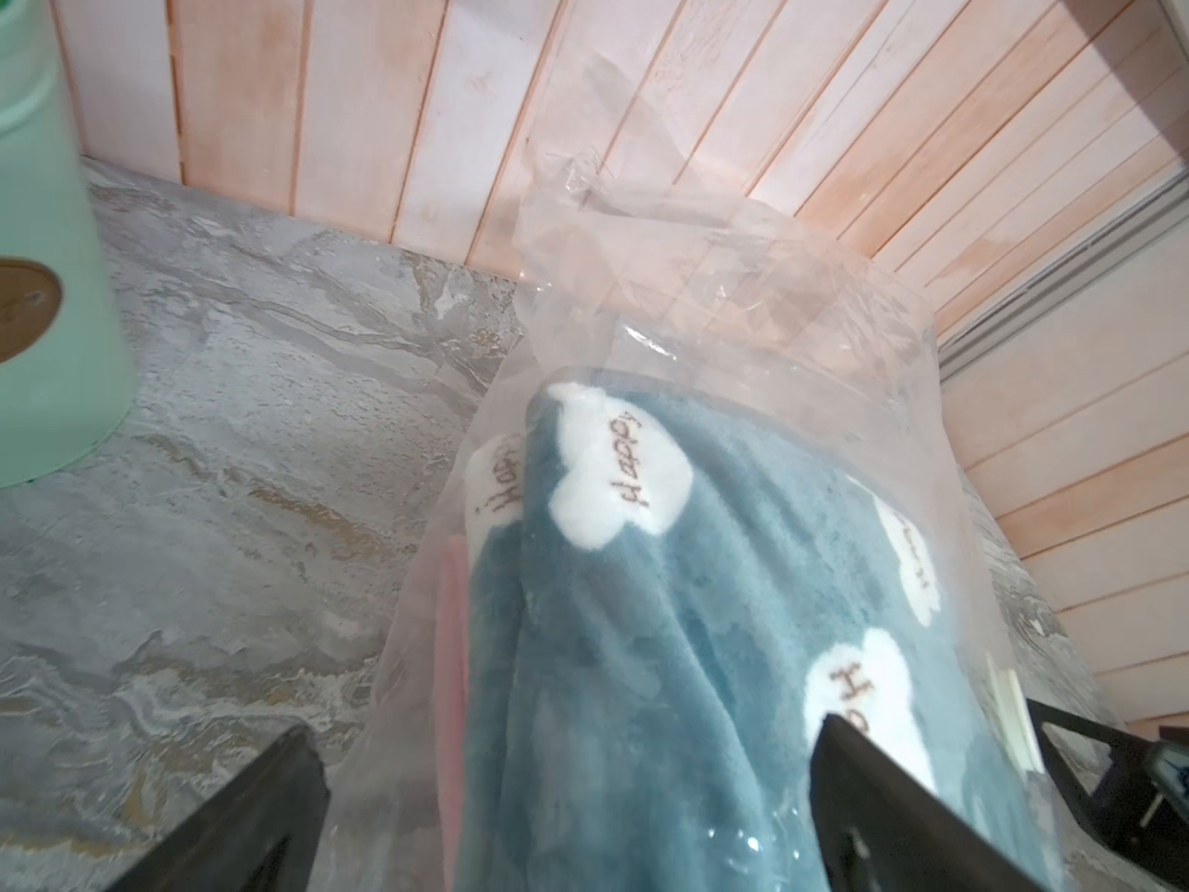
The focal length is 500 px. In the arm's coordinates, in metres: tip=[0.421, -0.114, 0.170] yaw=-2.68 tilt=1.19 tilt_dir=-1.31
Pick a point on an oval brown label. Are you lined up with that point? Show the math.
Oval brown label: pixel (5, 311)
Going straight down, the gripper lands at: (398, 810)
Error right in the picture ≈ -0.161 m
Error up in the picture ≈ 0.109 m
Picture right, in the arm's axes = (cos(yaw), sin(yaw)) = (cos(-2.68), sin(-2.68)) = (-0.895, -0.445)
Picture up, in the arm's axes = (-sin(yaw), cos(yaw)) = (0.445, -0.895)
Move = error right × picture right + error up × picture up = -0.161 × (-0.895, -0.445) + 0.109 × (0.445, -0.895) = (0.193, -0.026) m
New position = tip + move = (0.421, -0.114) + (0.193, -0.026) = (0.614, -0.140) m
Length of the move = √(0.193² + (-0.026)²) = 0.195 m
Lined up (within 0.02 m)? 0.195 ≥ 0.02, so no
